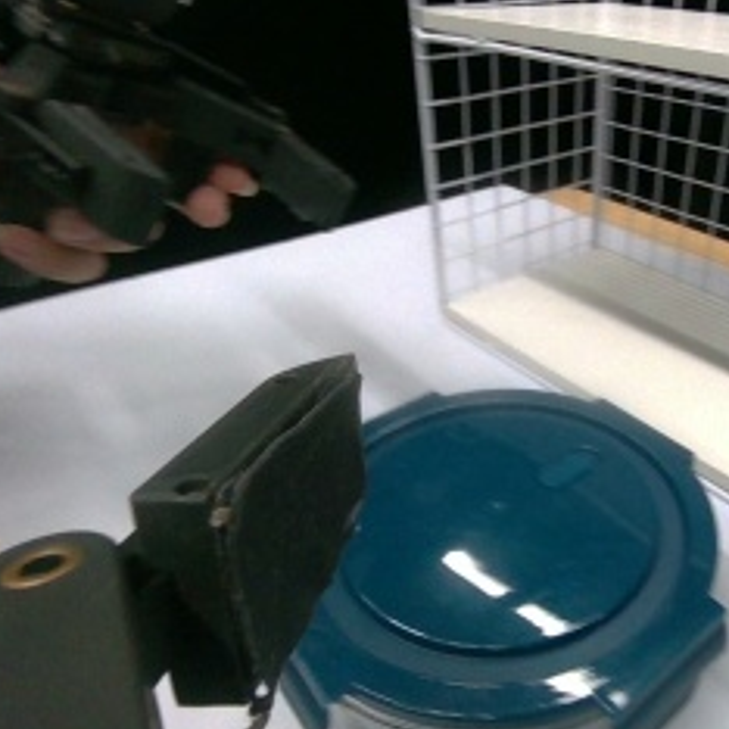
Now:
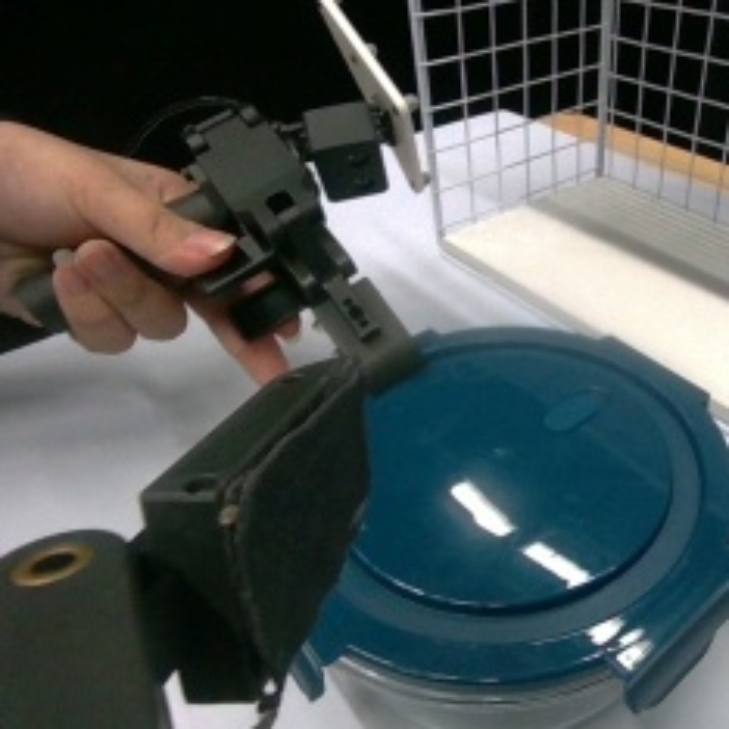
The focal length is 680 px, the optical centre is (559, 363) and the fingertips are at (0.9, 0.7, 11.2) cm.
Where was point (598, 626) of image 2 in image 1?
[587, 669]
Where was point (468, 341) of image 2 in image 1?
[468, 402]
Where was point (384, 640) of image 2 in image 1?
[385, 678]
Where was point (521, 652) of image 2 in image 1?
[513, 692]
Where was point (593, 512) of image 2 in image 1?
[581, 563]
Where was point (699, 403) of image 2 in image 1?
[685, 461]
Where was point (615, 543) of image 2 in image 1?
[602, 592]
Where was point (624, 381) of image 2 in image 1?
[614, 441]
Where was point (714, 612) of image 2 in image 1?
[697, 656]
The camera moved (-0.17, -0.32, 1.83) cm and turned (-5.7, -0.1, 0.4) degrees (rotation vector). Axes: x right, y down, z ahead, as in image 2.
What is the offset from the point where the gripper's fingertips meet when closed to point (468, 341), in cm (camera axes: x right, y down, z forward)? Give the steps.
Match in image 1: (468, 402)
Lens distortion: small
Corrected for the turn = (468, 402) rotated by (5.7, 0.1, -0.4) degrees = (469, 335)
Shift in y = 335 - 341 = -6 px, too small to triangulate
Estimated depth: about 26.1 cm
Right of the camera = (x - centre x) * depth / focal length = (468 - 559) * 26.1 / 680 = -3.5 cm
Down from the camera = (y - centre y) * depth / focal length = (341 - 363) * 26.1 / 680 = -0.8 cm
From the fingertips = (right, down, depth) - fingertips = (-3.5, -0.8, 26.1) - (0.9, 0.7, 11.2) = (-4.4, -1.5, 14.9) cm
Would closing now pinch that exact spot? no
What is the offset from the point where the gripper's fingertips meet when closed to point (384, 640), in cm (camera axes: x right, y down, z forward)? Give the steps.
Match in image 1: (385, 678)
Lens distortion: small
Corrected for the turn = (385, 678) rotated by (5.7, 0.1, -0.4) degrees = (395, 600)
Shift in y = 600 - 640 = -40 px
Pixels from centre = 600 - 363 = 237 px
Depth = (focal length * move down - pixels from centre * move ahead) / shift = (680 * (-0.32) - 237 * 1.83) / (-40) = (-217.6 - 433.71) / (-40) = -651.31 / (-40) = 16.3 cm
Right of the camera = (x - centre x) * depth / focal length = (384 - 559) * 16.3 / 680 = -4.2 cm
Down from the camera = (y - centre y) * depth / focal length = (640 - 363) * 16.3 / 680 = 6.6 cm
From the fingertips = (right, down, depth) - fingertips = (-4.2, 6.6, 16.3) - (0.9, 0.7, 11.2) = (-5.1, 5.9, 5.1) cm
Would closing now pinch that exact spot? no
